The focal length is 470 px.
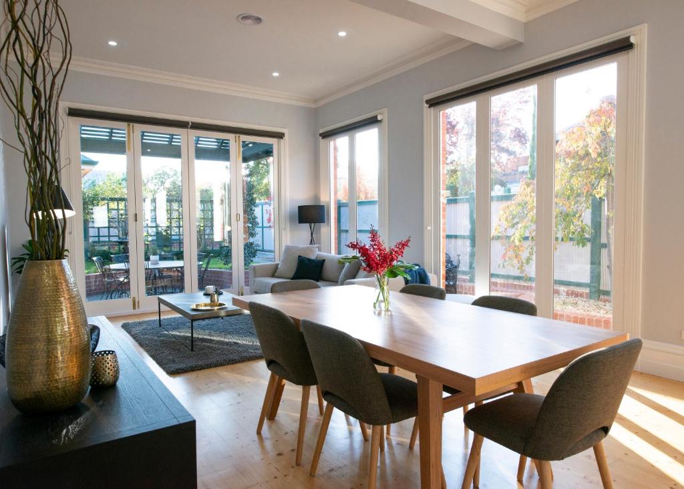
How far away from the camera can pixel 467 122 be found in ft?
16.2

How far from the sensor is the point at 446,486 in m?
2.10

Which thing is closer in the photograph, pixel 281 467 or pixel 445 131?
pixel 281 467

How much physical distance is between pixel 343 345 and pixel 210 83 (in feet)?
18.4

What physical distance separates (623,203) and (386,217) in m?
2.84

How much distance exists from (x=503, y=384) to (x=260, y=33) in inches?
172

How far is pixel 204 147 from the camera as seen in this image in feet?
21.6

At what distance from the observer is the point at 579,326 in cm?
216

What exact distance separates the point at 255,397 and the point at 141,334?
7.39ft

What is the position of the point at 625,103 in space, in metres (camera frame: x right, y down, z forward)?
(2.21, -1.10, 3.66)

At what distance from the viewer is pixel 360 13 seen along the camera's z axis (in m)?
4.32

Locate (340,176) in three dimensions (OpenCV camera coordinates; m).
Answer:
(-0.02, -1.02, 6.98)

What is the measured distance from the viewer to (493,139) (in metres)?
4.68

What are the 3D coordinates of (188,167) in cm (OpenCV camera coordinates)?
(-210, -106, 644)

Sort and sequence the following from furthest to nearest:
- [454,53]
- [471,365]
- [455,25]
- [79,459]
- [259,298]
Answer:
[454,53]
[455,25]
[259,298]
[471,365]
[79,459]

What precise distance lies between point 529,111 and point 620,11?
1.01m

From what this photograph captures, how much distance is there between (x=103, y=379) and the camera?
1410mm

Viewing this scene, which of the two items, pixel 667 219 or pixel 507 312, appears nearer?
pixel 507 312

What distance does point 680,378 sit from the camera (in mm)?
3426

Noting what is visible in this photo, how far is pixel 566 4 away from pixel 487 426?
3774 millimetres

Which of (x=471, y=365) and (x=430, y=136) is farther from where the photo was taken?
(x=430, y=136)

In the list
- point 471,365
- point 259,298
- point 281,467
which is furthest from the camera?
point 259,298

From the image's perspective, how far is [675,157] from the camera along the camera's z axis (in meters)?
3.42
